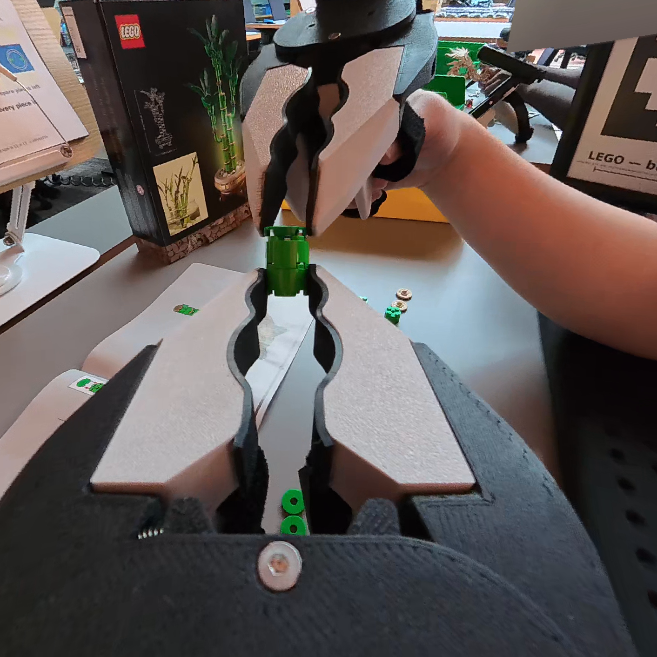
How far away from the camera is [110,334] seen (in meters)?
0.356

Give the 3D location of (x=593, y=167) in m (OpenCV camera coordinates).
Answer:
(0.391, -0.247, 0.596)

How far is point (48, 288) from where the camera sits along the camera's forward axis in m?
0.397

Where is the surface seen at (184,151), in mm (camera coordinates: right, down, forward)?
(-170, -206, 405)

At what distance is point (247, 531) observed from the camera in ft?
0.779

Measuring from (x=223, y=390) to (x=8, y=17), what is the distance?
1.574 feet

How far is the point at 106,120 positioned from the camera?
352 mm

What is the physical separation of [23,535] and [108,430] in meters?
0.020

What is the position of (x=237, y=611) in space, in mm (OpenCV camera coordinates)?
(-12, 34, 47)

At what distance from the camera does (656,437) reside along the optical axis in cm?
29.2

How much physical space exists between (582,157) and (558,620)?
71.2cm

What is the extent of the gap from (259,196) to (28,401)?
0.297 metres

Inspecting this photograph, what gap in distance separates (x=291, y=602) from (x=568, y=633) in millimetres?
35

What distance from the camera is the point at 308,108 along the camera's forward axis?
0.560 ft

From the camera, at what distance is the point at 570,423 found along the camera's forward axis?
302 millimetres

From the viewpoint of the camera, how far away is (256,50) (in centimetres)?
371.9

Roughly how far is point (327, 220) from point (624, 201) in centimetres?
65.0

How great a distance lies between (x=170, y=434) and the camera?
0.071 meters
